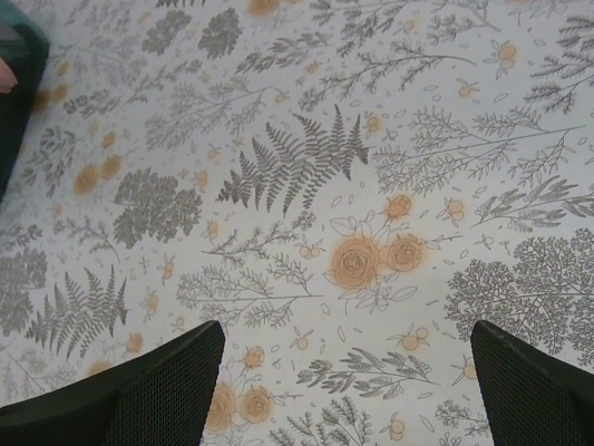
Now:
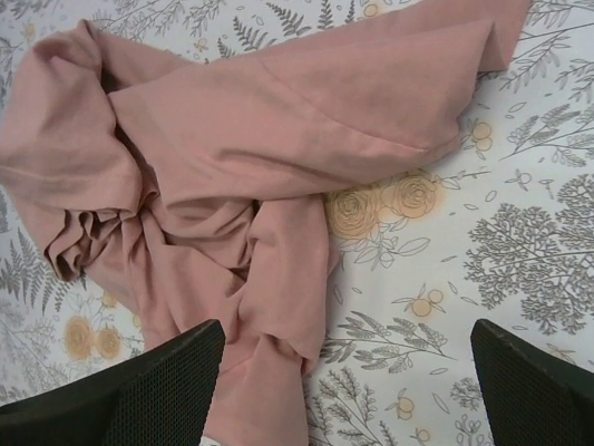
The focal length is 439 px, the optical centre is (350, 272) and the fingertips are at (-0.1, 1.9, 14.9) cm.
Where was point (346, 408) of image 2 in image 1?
[345, 433]
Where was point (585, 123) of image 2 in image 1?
[530, 201]
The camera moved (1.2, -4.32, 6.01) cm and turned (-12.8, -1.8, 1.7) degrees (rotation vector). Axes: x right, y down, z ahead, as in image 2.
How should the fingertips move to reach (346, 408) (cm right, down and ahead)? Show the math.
Match in image 1: (345, 433)
Lens distortion: small
Corrected for the turn = (345, 433) rotated by (12.8, 1.8, -1.7) degrees = (362, 328)
Shift in y = 328 - 408 = -80 px
Pixels from centre = 328 - 272 = 56 px
Depth = (focal length · move down - pixels from centre · move ahead) / shift = (439 · (-4.32) - 56 · 6.01) / (-80) = (-1896.48 - 336.56) / (-80) = -2233.04 / (-80) = 27.9 cm
Right of the camera = (x - centre x) · depth / focal length = (346 - 350) · 27.9 / 439 = -0.3 cm
Down from the camera = (y - centre y) · depth / focal length = (408 - 272) · 27.9 / 439 = 8.6 cm
Offset = (right, down, depth) - fingertips = (-0.3, 8.6, 27.9) - (-0.1, 1.9, 14.9) = (-0.2, 6.7, 13.0) cm
Between the fingers? no
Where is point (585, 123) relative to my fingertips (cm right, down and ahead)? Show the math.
Match in image 1: (530, 201)
Lens distortion: small
Corrected for the turn = (530, 201) rotated by (12.8, 1.8, -1.7) degrees = (555, 87)
Shift in y = 87 - 123 = -36 px
Pixels from centre = 87 - 272 = -185 px
Depth = (focal length · move down - pixels from centre · move ahead) / shift = (439 · (-4.32) - (-185) · 6.01) / (-36) = (-1896.48 - (-1111.85)) / (-36) = -784.63 / (-36) = 21.8 cm
Right of the camera ≈ 11.8 cm
Down from the camera ≈ -7.5 cm
Offset = (right, down, depth) - fingertips = (11.8, -7.5, 21.8) - (-0.1, 1.9, 14.9) = (11.9, -9.4, 6.9) cm
Between the fingers? no
